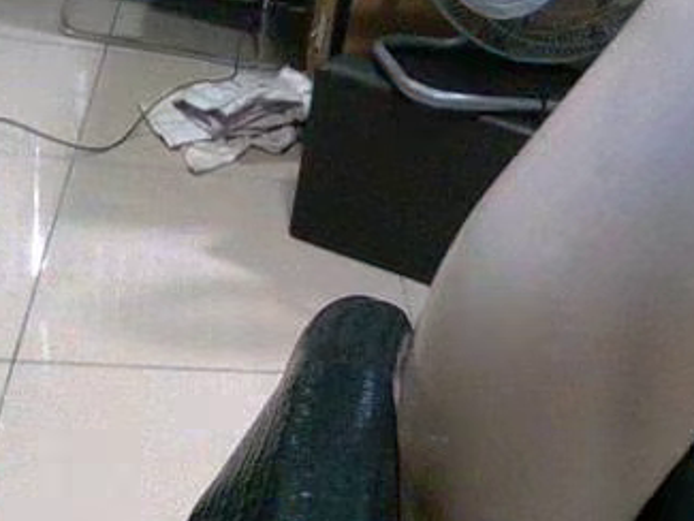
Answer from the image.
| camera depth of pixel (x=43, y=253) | 120 cm |
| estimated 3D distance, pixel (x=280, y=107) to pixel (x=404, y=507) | 148 cm |
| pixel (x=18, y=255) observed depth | 119 cm |
